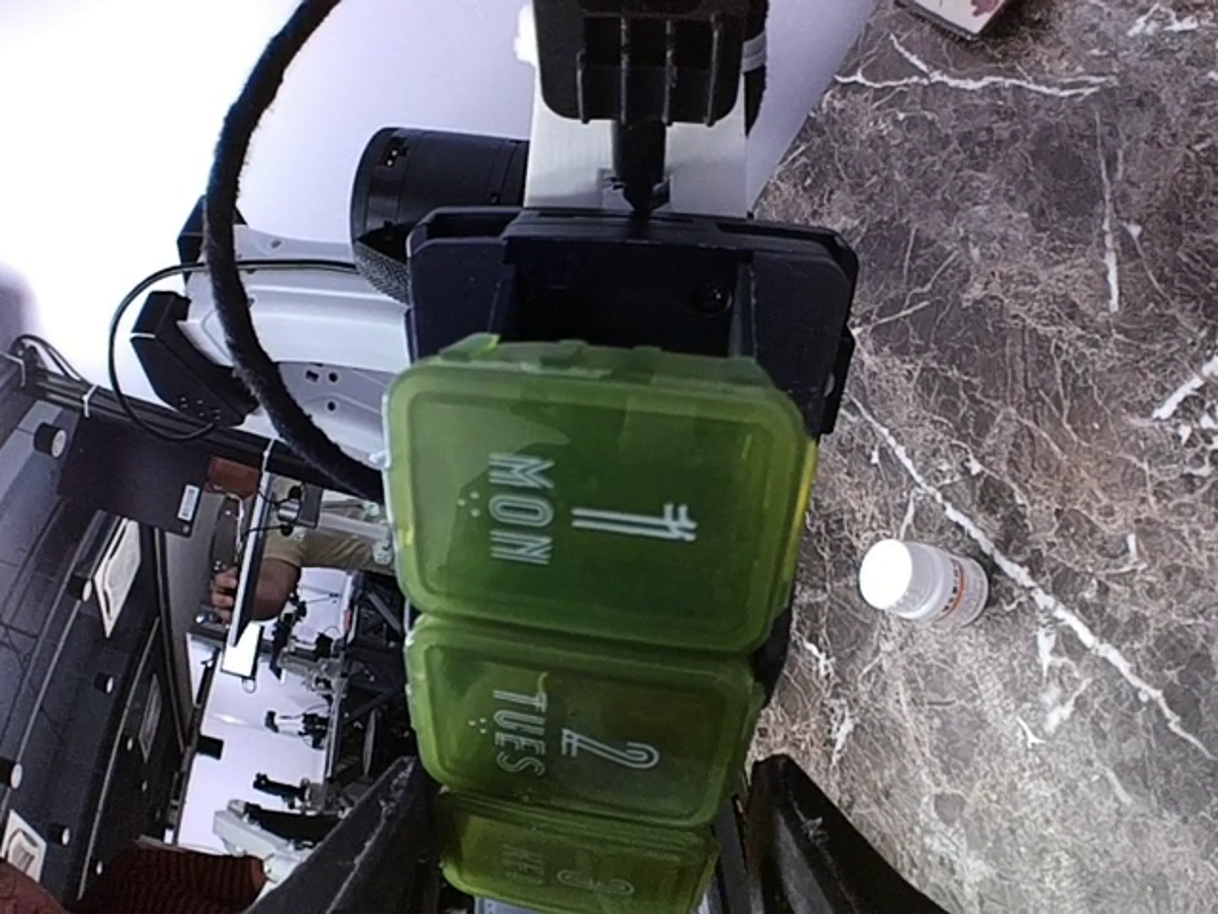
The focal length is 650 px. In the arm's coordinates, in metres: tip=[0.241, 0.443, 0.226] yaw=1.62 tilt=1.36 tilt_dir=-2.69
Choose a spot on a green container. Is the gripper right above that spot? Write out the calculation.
Green container: pixel (518, 855)
Going straight down, the gripper lands at: (1105, 765)
Offset right in the image ≈ -0.001 m
Offset up in the image ≈ -0.012 m
Image right, in the arm's axes = (cos(yaw), sin(yaw)) = (cos(1.62), sin(1.62)) = (-0.049, 0.999)
Image up, in the arm's axes = (-sin(yaw), cos(yaw)) = (-0.999, -0.049)
Move = offset right × image right + offset up × image up = -0.001 × (-0.049, 0.999) + (-0.012) × (-0.999, -0.049) = (0.012, 0.000) m
Goal = tip + move = (0.241, 0.443) + (0.012, 0.000) = (0.253, 0.443) m
Length of the move = √(0.012² + 0.000²) = 0.012 m
Lined up (within 0.02 m)? 0.012 < 0.02, so yes
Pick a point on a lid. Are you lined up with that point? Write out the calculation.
Lid: pixel (581, 490)
Going straight down, the gripper lands at: (1105, 765)
Offset right in the image ≈ 0.049 m, ignoring height (the point only appears left of the landing spot because of the viewpoint)
Offset up in the image ≈ 0.018 m
Image right, in the arm's axes = (cos(yaw), sin(yaw)) = (cos(1.62), sin(1.62)) = (-0.049, 0.999)
Image up, in the arm's axes = (-sin(yaw), cos(yaw)) = (-0.999, -0.049)
Move = offset right × image right + offset up × image up = 0.049 × (-0.049, 0.999) + 0.018 × (-0.999, -0.049) = (-0.020, 0.048) m
Goal = tip + move = (0.241, 0.443) + (-0.020, 0.048) = (0.221, 0.491) m
Length of the move = √((-0.020)² + 0.048²) = 0.052 m
Lined up (within 0.02 m)? 0.052 ≥ 0.02, so no
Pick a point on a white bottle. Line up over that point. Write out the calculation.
White bottle: pixel (916, 581)
Going straight down, the gripper lands at: (1105, 765)
Offset right in the image ≈ -0.035 m
Offset up in the image ≈ 0.089 m
Image right, in the arm's axes = (cos(yaw), sin(yaw)) = (cos(1.62), sin(1.62)) = (-0.049, 0.999)
Image up, in the arm's axes = (-sin(yaw), cos(yaw)) = (-0.999, -0.049)
Move = offset right × image right + offset up × image up = -0.035 × (-0.049, 0.999) + 0.089 × (-0.999, -0.049) = (-0.087, -0.039) m
Goal = tip + move = (0.241, 0.443) + (-0.087, -0.039) = (0.154, 0.404) m
Length of the move = √((-0.087)² + (-0.039)²) = 0.095 m
Lined up before moving (within 0.02 m)? 0.095 ≥ 0.02, so no
